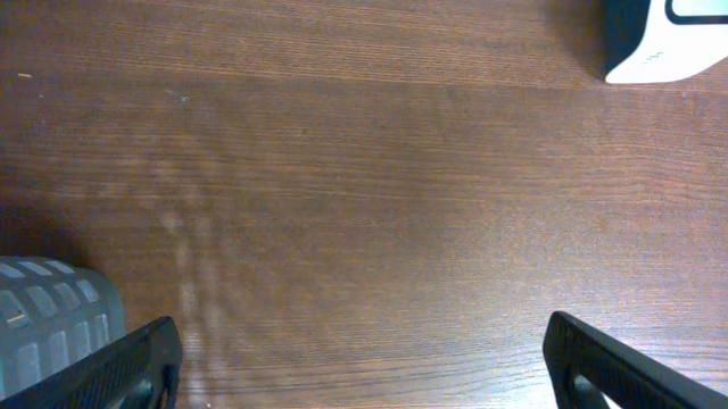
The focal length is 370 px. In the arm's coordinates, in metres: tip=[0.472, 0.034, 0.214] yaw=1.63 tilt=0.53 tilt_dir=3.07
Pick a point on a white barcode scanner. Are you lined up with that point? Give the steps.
White barcode scanner: at (666, 33)
Where the gripper would land: (343, 263)
Offset right in the picture ≈ 0.247 m
Offset up in the picture ≈ 0.184 m
Picture right, in the arm's axes = (cos(yaw), sin(yaw)) = (cos(1.63), sin(1.63)) = (-0.059, 0.998)
Picture up, in the arm's axes = (-sin(yaw), cos(yaw)) = (-0.998, -0.059)
Move = offset right × picture right + offset up × picture up = 0.247 × (-0.059, 0.998) + 0.184 × (-0.998, -0.059) = (-0.198, 0.236) m
Target = tip + move = (0.472, 0.034) + (-0.198, 0.236) = (0.274, 0.270) m
Length of the move = √((-0.198)² + 0.236²) = 0.308 m
Lined up (within 0.02 m)? 0.308 ≥ 0.02, so no
